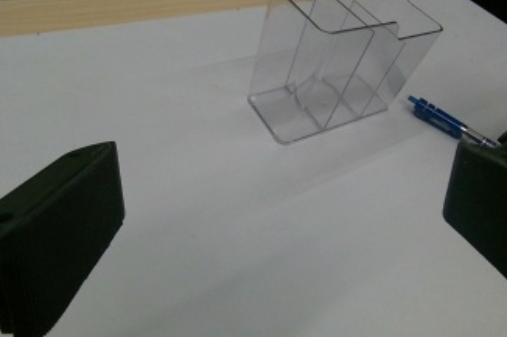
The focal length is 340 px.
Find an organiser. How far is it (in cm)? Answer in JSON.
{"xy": [339, 58], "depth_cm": 21.0}
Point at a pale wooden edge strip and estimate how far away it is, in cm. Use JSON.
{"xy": [87, 6], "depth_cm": 36.6}
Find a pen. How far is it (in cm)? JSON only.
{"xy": [445, 121], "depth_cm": 30.9}
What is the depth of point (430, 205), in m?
0.26
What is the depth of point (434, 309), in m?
0.21
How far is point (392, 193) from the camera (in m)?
0.26
